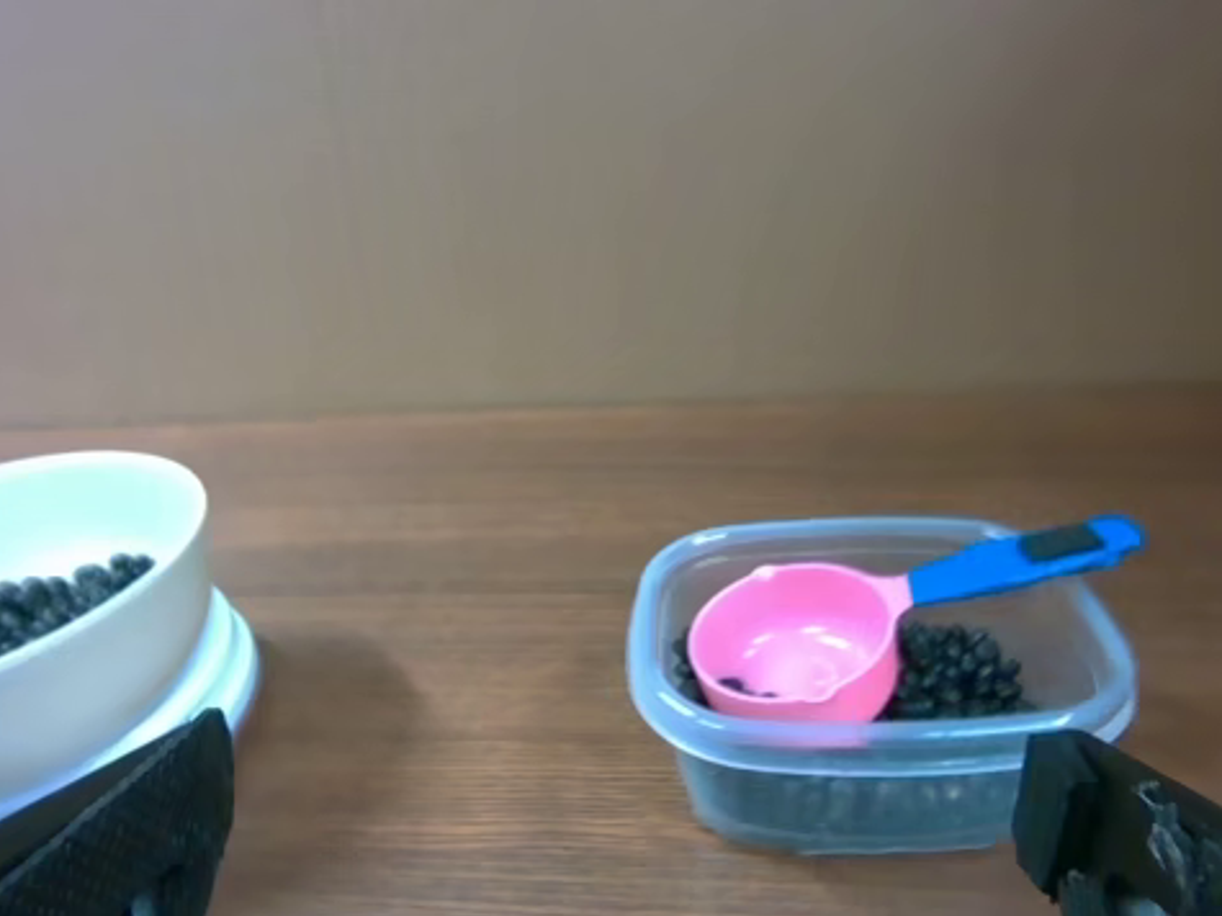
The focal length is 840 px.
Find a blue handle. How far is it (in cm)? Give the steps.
Pixel: (1002, 564)
Opposite edges: (909, 585), (1142, 533)
Span in pixels = √((1142 − 909)² + (585 − 533)²) = 239 px
True span ≈ 8.2 cm
Depth = focal length × true span / span in pixels = 840 × 8.2 / 239 = 28.8 cm
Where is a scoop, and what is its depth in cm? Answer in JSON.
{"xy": [791, 644], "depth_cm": 31.8}
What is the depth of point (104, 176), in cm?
57.2
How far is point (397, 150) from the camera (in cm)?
55.9
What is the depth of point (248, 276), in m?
0.602
